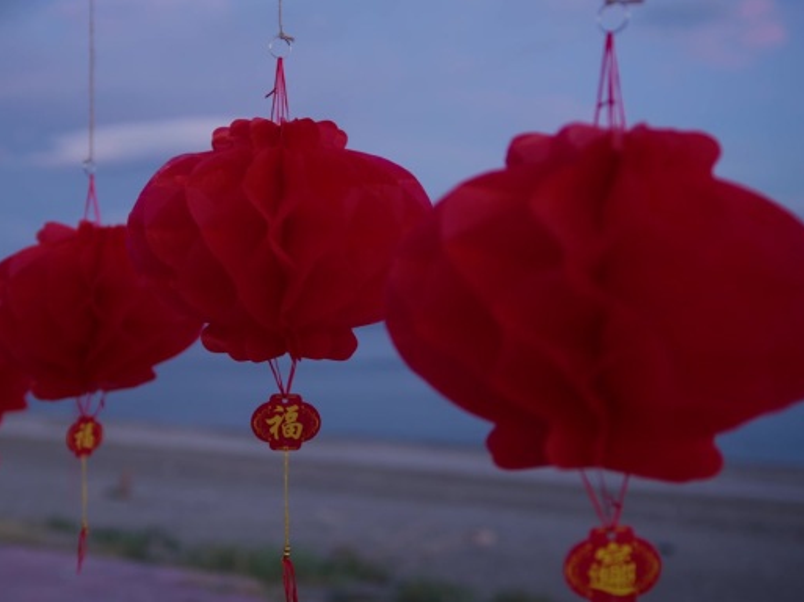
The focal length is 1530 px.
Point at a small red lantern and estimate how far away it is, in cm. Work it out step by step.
Pixel: (80, 323)
Edges: (55, 223), (80, 568)
Span in pixels = √((80 - 55)² + (568 - 223)²) = 346 px
True span ≈ 36.4 cm
Depth = focal length × true span / span in pixels = 1530 × 36.4 / 346 = 161.0 cm
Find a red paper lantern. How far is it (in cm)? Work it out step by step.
Pixel: (276, 237)
Edges: (129, 243), (427, 212)
Span in pixels = √((427 - 129)² + (243 - 212)²) = 300 px
True span ≈ 26.8 cm
Depth = focal length × true span / span in pixels = 1530 × 26.8 / 300 = 136.7 cm
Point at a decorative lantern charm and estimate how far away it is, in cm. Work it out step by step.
Pixel: (286, 422)
Edges: (251, 424), (320, 420)
Span in pixels = √((320 - 251)² + (424 - 420)²) = 69 px
True span ≈ 6.3 cm
Depth = focal length × true span / span in pixels = 1530 × 6.3 / 69 = 139.7 cm
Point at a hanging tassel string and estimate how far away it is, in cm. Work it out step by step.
Pixel: (83, 450)
Edges: (79, 571), (90, 392)
Span in pixels = √((90 - 79)² + (571 - 392)²) = 179 px
True span ≈ 19.7 cm
Depth = focal length × true span / span in pixels = 1530 × 19.7 / 179 = 168.4 cm
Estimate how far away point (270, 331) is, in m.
1.382
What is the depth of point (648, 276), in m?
1.096
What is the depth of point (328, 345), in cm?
138.4
